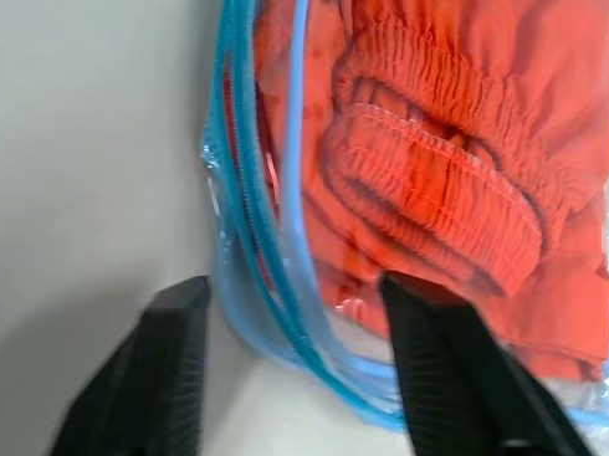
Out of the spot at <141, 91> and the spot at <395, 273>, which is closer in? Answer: spot at <395, 273>
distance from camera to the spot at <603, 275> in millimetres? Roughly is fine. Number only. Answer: 163
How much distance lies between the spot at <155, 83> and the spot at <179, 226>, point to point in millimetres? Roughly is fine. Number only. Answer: 39
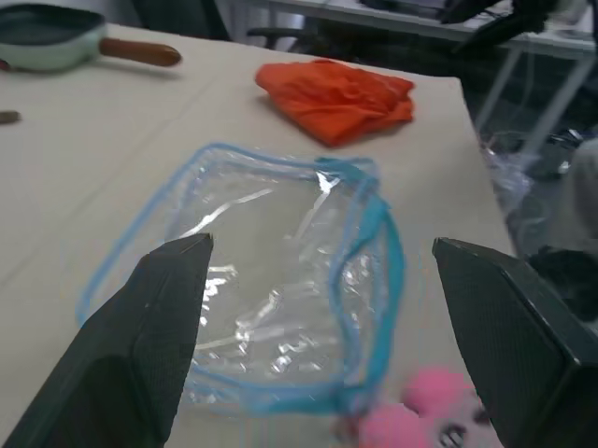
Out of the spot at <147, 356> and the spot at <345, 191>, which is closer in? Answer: spot at <147, 356>
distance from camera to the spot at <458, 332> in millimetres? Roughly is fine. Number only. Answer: 87
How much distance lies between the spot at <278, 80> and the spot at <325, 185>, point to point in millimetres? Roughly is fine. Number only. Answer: 207
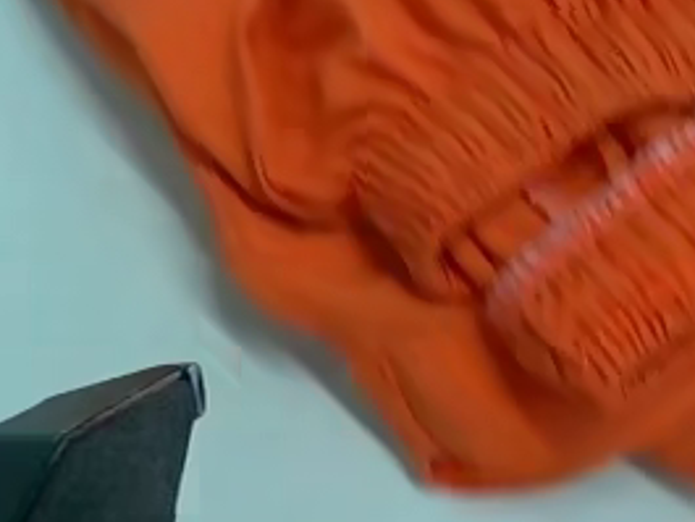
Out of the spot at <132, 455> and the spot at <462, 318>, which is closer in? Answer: spot at <132, 455>
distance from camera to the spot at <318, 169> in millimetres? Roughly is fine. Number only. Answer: 211
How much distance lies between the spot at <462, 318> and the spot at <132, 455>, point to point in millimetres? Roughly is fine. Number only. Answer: 121
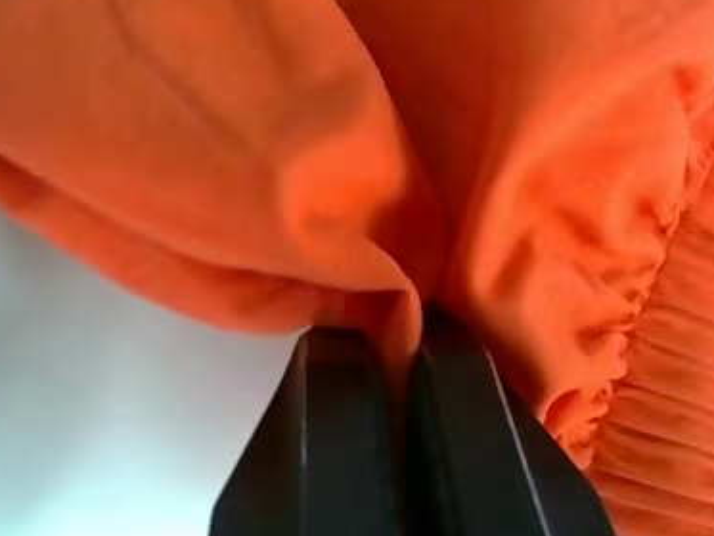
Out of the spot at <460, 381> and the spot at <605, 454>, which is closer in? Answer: spot at <460, 381>
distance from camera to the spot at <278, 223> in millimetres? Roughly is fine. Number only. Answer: 80
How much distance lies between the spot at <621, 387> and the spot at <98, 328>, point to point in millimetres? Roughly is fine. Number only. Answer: 77
